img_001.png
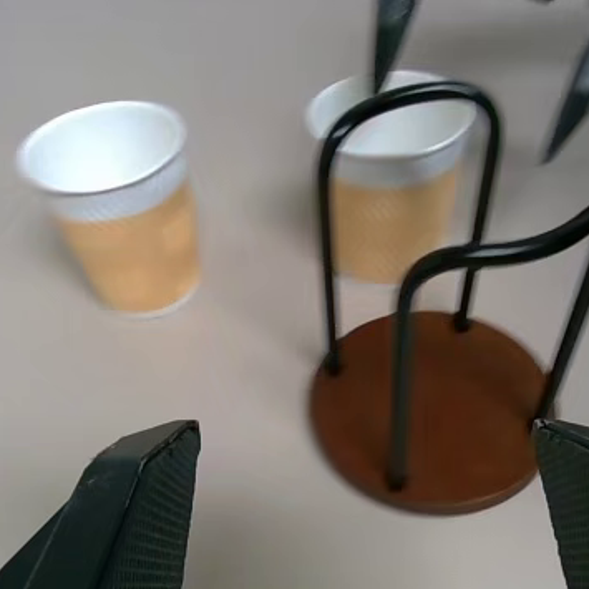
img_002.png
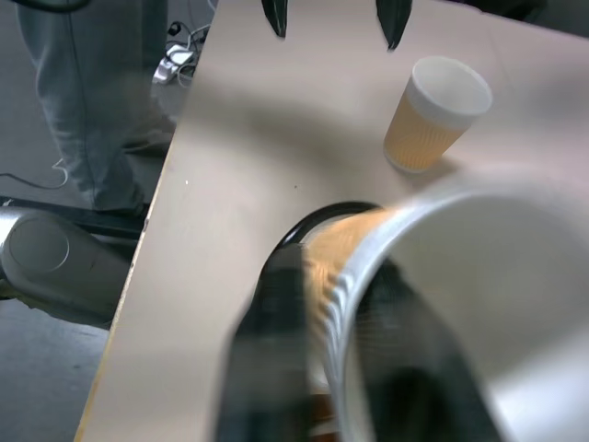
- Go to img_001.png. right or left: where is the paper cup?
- left
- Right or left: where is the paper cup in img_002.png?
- right
